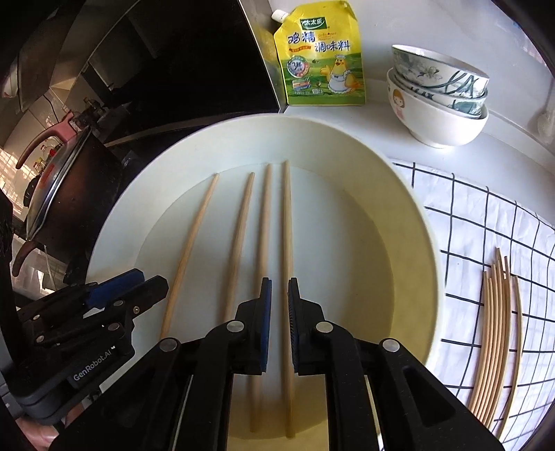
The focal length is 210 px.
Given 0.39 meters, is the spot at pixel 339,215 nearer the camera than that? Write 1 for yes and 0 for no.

1

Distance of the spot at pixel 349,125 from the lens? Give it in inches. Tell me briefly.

In this image, the depth of the spot at pixel 349,125 is roughly 9.9 inches.

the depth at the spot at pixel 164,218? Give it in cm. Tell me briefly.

The camera sees the spot at pixel 164,218 at a depth of 22.4 centimeters.

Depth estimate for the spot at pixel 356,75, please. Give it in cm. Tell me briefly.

In this image, the depth of the spot at pixel 356,75 is roughly 22.6 centimeters.

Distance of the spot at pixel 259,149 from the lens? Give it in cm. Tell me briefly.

Relative to the camera, the spot at pixel 259,149 sits at a depth of 19.6 centimeters.

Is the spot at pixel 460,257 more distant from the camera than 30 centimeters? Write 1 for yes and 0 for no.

0

